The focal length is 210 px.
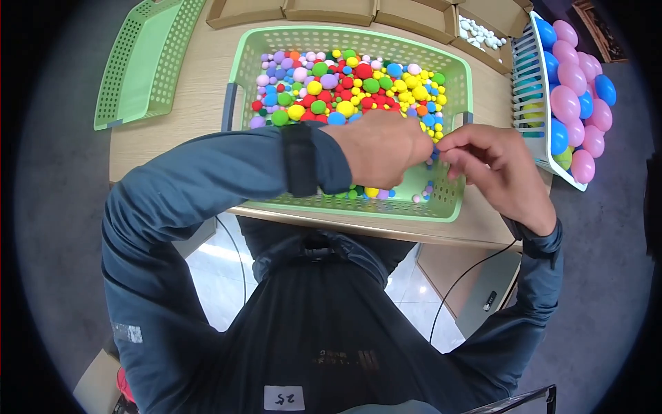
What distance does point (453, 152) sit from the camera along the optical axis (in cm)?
19.9

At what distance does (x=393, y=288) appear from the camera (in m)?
1.25

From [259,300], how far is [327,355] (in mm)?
163

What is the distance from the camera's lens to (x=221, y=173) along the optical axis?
5.68 inches

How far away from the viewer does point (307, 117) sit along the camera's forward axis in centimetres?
28.2

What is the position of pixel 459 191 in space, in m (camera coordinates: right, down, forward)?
(0.175, -0.023, 0.268)

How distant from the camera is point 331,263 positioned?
0.43 m

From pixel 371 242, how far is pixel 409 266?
827 mm

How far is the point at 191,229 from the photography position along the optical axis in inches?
7.41

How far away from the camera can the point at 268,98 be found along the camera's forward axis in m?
0.28

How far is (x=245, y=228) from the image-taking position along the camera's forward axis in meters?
0.56

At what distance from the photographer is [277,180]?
0.534ft

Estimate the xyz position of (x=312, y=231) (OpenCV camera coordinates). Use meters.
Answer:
(-0.056, 0.054, 0.471)

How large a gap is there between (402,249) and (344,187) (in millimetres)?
456

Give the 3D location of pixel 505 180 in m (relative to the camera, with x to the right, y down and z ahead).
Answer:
(0.159, -0.026, 0.153)
